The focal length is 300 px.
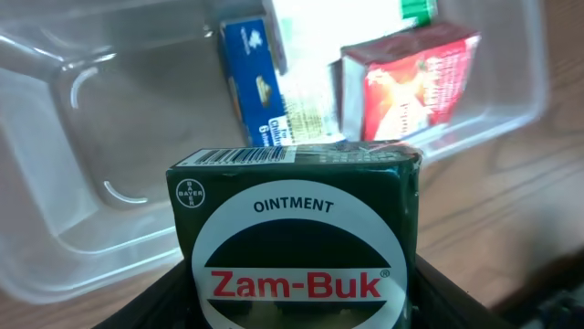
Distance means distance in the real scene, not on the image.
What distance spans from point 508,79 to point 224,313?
37.8 centimetres

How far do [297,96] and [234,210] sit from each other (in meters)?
0.143

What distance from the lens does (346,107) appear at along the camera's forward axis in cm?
20.2

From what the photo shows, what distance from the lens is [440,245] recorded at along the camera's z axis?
0.317m

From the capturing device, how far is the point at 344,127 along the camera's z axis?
0.209 metres

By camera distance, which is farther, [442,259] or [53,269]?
[442,259]

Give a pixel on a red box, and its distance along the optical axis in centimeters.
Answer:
(411,83), 18.7 centimeters

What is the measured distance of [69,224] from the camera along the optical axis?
0.213 metres

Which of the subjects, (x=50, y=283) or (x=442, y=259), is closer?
(x=50, y=283)

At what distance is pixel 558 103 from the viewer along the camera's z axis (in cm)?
34.9

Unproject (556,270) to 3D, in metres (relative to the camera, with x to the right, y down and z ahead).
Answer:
(0.337, 0.134, 0.377)

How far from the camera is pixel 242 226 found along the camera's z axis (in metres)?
0.072

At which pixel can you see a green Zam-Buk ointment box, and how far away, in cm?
(297, 238), 7.2 cm

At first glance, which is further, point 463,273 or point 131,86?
point 463,273

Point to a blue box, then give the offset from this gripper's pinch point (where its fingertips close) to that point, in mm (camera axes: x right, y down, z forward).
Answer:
(251, 77), offset (-28, -93, 105)

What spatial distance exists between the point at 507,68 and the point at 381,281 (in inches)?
13.95

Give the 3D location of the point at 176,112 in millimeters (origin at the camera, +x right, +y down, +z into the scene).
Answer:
(-90, -40, 226)

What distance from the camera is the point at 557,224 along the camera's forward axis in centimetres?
36.9

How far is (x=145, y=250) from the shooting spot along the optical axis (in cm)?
23.0

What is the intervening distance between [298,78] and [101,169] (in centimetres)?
15.7
